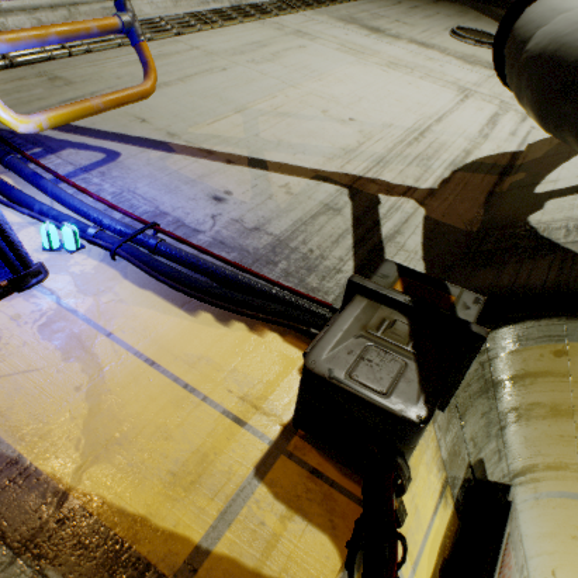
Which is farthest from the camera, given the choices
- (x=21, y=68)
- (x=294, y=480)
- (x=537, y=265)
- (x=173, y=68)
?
(x=173, y=68)

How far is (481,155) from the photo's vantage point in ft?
13.3

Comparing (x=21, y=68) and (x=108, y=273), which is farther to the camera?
(x=21, y=68)

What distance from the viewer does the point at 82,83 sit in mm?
3703

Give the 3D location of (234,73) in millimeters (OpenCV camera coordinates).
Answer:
(-543, -2043, 4508)

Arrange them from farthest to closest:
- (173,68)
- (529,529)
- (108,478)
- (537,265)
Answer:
(173,68) > (529,529) > (537,265) > (108,478)

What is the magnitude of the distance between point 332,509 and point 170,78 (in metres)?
3.92

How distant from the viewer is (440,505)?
1938 millimetres

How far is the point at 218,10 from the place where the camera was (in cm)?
586

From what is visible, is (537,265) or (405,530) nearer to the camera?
(405,530)

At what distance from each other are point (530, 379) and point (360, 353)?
1.25 meters

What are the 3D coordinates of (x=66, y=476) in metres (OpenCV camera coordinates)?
(-0.71, 0.60, 1.36)

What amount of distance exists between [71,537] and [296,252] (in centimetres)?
171

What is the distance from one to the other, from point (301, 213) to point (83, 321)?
1475 mm

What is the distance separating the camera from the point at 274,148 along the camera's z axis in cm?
344

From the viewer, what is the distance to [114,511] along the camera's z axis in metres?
1.31

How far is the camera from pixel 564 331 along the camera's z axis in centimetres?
212

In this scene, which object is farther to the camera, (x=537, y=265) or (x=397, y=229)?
(x=397, y=229)

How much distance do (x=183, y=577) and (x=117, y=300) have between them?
3.90 ft

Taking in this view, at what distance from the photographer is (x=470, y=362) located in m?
1.69

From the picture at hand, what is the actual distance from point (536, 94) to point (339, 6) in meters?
6.76

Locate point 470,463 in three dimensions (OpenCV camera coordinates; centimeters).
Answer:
(92, 90, 227)

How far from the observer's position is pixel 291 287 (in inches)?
84.3
